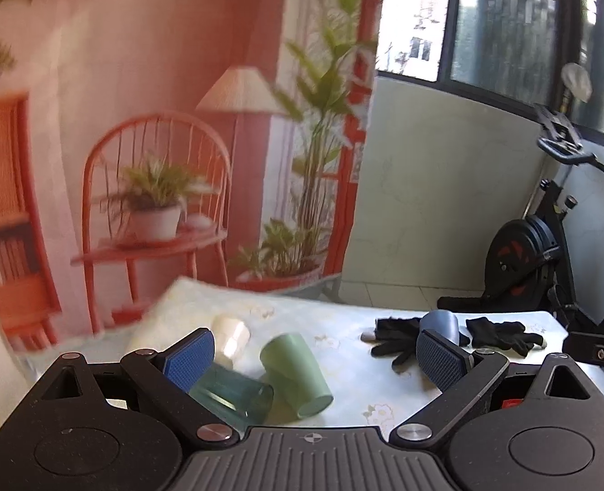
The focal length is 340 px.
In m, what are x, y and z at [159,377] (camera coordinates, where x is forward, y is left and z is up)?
(0.081, 0.039, -0.036)

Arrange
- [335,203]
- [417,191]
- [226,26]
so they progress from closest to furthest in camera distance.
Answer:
[226,26] → [335,203] → [417,191]

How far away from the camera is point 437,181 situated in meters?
1.400

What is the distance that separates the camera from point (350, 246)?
4.967ft

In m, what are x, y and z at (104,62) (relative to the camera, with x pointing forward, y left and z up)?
(0.558, 0.429, 0.395)

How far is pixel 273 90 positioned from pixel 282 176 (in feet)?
0.839

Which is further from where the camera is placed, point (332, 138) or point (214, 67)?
point (332, 138)

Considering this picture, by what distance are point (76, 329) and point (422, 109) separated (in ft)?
4.788

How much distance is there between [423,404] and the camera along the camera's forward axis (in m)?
0.419

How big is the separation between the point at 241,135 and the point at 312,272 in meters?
0.556

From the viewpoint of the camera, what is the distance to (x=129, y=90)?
0.624m

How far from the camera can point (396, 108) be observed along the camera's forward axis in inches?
49.58

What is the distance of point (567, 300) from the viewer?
2.679ft

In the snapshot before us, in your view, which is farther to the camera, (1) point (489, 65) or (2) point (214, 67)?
(1) point (489, 65)

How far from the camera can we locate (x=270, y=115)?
0.863m

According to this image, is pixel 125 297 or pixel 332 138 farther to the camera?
pixel 332 138

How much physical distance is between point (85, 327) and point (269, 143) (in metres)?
0.728

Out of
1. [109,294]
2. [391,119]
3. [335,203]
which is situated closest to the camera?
[109,294]

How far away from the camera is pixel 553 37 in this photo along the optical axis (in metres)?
1.164

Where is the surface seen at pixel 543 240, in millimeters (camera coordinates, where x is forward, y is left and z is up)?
(1064, -934, 23)

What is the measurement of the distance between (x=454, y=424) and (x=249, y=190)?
2.998 feet

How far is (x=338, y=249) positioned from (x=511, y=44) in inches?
54.69

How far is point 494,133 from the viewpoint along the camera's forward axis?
129.4 centimetres
